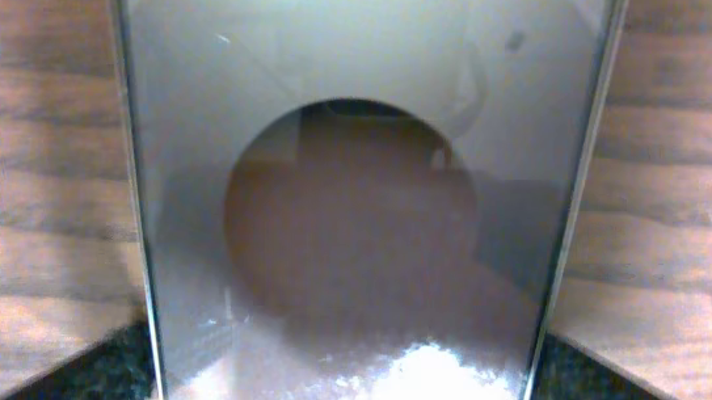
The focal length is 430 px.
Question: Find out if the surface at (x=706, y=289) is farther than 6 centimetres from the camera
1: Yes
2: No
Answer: 1

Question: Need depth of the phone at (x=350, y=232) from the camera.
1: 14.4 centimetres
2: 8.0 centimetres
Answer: 2

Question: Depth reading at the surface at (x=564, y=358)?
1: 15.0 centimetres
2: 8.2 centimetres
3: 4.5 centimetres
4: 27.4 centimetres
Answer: 2

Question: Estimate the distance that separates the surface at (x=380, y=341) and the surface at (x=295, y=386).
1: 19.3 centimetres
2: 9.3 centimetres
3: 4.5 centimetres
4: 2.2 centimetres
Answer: 4

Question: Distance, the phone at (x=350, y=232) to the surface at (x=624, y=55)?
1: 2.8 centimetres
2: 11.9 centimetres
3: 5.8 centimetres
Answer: 3

